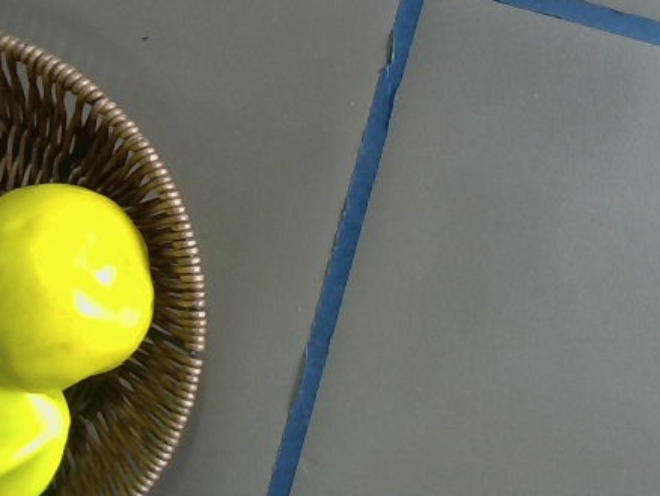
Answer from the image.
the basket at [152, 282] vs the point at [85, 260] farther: basket at [152, 282]
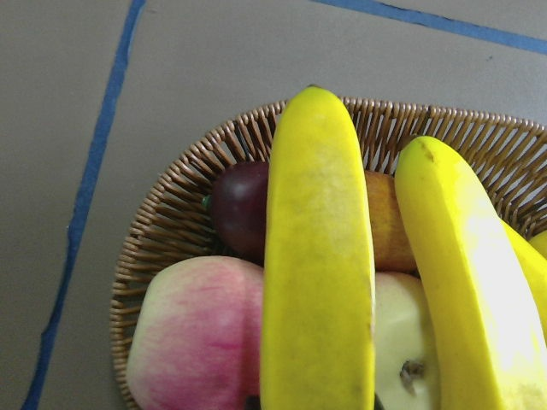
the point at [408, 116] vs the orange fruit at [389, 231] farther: point at [408, 116]
